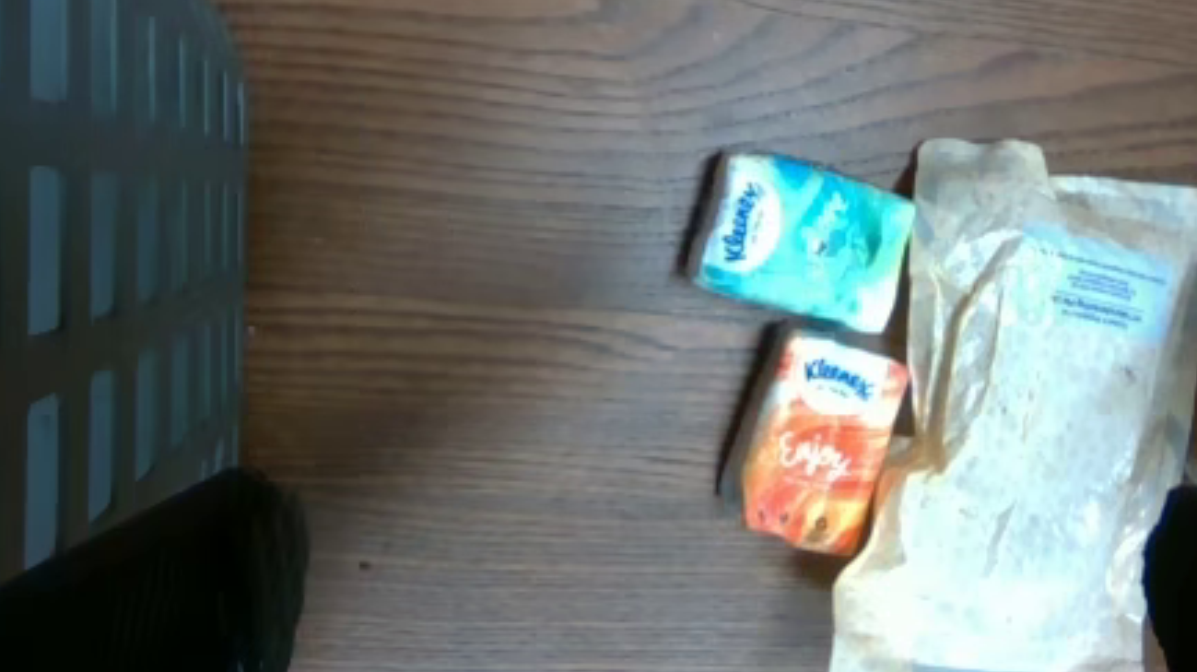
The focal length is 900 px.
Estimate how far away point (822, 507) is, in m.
0.334
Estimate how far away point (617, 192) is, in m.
0.343
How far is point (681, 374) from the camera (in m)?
0.348
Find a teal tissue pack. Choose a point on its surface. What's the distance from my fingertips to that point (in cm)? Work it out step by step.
Where the fingertips would meet: pixel (710, 525), depth ~ 9.5 cm
Teal tissue pack: pixel (803, 241), depth ~ 32.7 cm
Forward = object depth - fingertip depth = 32.7 - 9.5 = 23.2 cm
Right of the fingertips ~ 3.1 cm
Down from the fingertips ~ -2.1 cm
Total distance = sqrt(forward**2 + right**2 + down**2) = sqrt(23.2**2 + 3.1**2 + (-2.1)**2) = 23.5 cm
